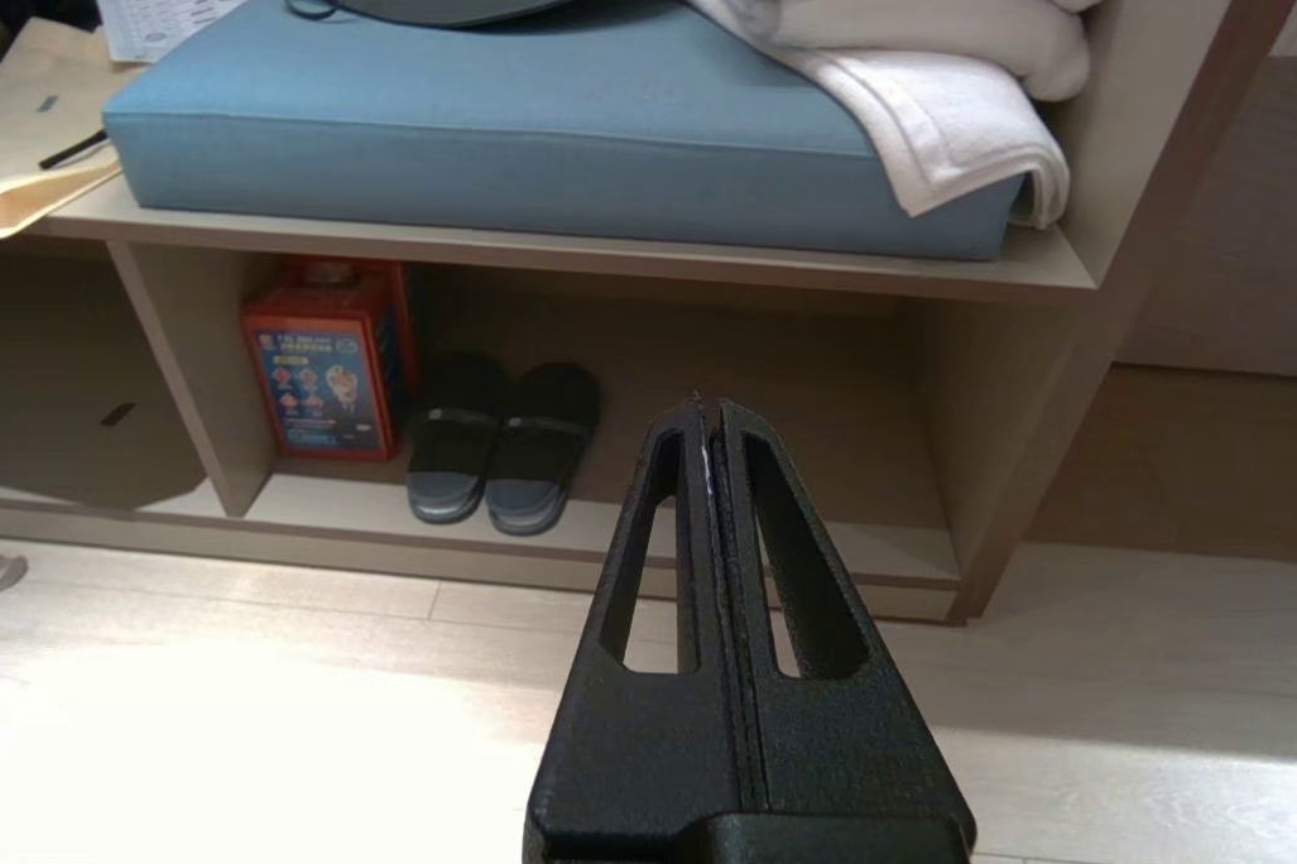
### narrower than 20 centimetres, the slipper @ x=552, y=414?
yes

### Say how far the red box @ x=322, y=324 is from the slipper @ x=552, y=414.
about 28 centimetres

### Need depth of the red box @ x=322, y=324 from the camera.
about 85 centimetres

